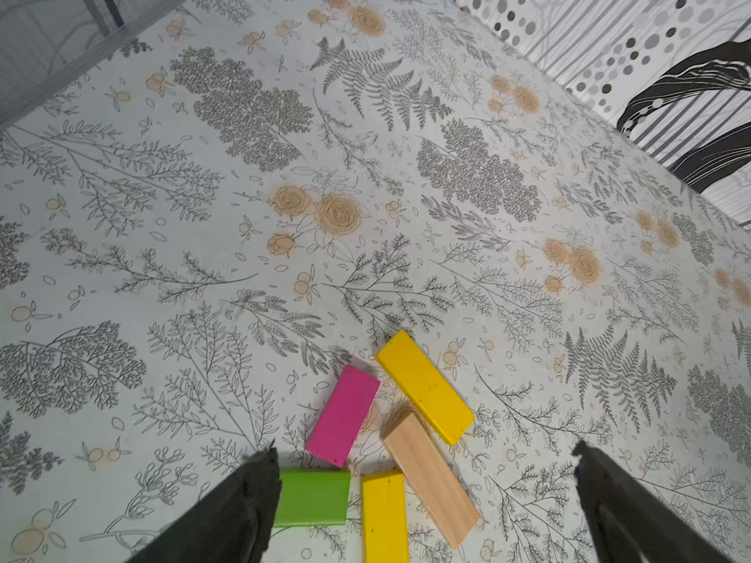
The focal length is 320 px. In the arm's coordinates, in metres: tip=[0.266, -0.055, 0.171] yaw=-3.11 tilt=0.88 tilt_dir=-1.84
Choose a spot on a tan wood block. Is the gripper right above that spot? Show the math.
Tan wood block: at (430, 480)
Spot straight below the gripper: (348, 430)
Error right in the picture ≈ 0.063 m
Error up in the picture ≈ -0.034 m
Picture right, in the arm's axes = (cos(yaw), sin(yaw)) = (cos(-3.11), sin(-3.11)) = (-1.000, -0.032)
Picture up, in the arm's axes = (-sin(yaw), cos(yaw)) = (0.032, -1.000)
Move = error right × picture right + error up × picture up = 0.063 × (-1.000, -0.032) + (-0.034) × (0.032, -1.000) = (-0.064, 0.032) m
Target = tip + move = (0.266, -0.055) + (-0.064, 0.032) = (0.202, -0.023) m
Length of the move = √((-0.064)² + 0.032²) = 0.072 m
Lined up (within 0.02 m)? 0.072 ≥ 0.02, so no
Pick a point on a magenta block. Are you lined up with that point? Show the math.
Magenta block: at (343, 414)
Spot straight below the gripper: (348, 430)
Error right in the picture ≈ -0.005 m
Error up in the picture ≈ 0.010 m
Picture right, in the arm's axes = (cos(yaw), sin(yaw)) = (cos(-3.11), sin(-3.11)) = (-1.000, -0.032)
Picture up, in the arm's axes = (-sin(yaw), cos(yaw)) = (0.032, -1.000)
Move = error right × picture right + error up × picture up = -0.005 × (-1.000, -0.032) + 0.010 × (0.032, -1.000) = (0.005, -0.010) m
Target = tip + move = (0.266, -0.055) + (0.005, -0.010) = (0.271, -0.065) m
Length of the move = √(0.005² + (-0.010)²) = 0.011 m
Lined up (within 0.02 m)? 0.011 < 0.02, so yes
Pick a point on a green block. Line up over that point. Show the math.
Green block: at (312, 498)
Spot straight below the gripper: (348, 430)
Error right in the picture ≈ -0.021 m
Error up in the picture ≈ -0.038 m
Picture right, in the arm's axes = (cos(yaw), sin(yaw)) = (cos(-3.11), sin(-3.11)) = (-1.000, -0.032)
Picture up, in the arm's axes = (-sin(yaw), cos(yaw)) = (0.032, -1.000)
Move = error right × picture right + error up × picture up = -0.021 × (-1.000, -0.032) + (-0.038) × (0.032, -1.000) = (0.020, 0.039) m
Target = tip + move = (0.266, -0.055) + (0.020, 0.039) = (0.286, -0.016) m
Length of the move = √(0.020² + 0.039²) = 0.044 m
Already lined up (within 0.02 m)? 0.044 ≥ 0.02, so no
